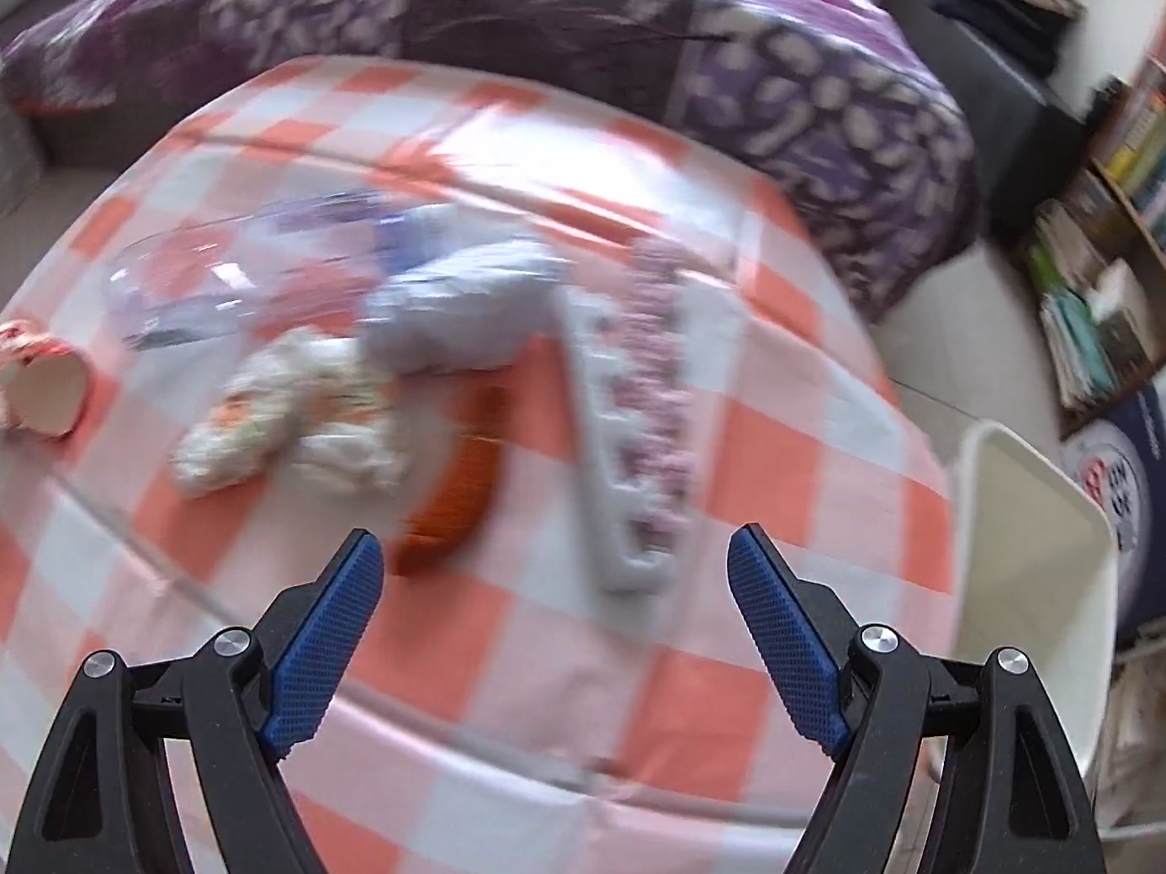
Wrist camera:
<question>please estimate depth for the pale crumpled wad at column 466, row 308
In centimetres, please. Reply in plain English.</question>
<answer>Looking through the camera, the pale crumpled wad at column 466, row 308 is about 19.4 centimetres away.</answer>
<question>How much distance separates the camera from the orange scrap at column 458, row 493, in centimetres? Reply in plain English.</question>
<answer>The estimated depth of the orange scrap at column 458, row 493 from the camera is 18.2 centimetres.</answer>
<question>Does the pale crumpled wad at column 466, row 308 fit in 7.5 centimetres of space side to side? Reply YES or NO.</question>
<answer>YES.</answer>
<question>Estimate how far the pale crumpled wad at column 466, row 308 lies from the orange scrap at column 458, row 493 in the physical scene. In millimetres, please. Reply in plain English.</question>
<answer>The 3D distance between the orange scrap at column 458, row 493 and the pale crumpled wad at column 466, row 308 comes to 70 millimetres.</answer>
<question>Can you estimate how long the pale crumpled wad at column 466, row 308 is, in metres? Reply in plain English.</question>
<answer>The true length of the pale crumpled wad at column 466, row 308, not its pixel size, is 0.080 metres.</answer>
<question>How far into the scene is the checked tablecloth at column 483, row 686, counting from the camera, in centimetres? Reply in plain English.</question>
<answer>In this image, the depth of the checked tablecloth at column 483, row 686 is roughly 16.7 centimetres.</answer>
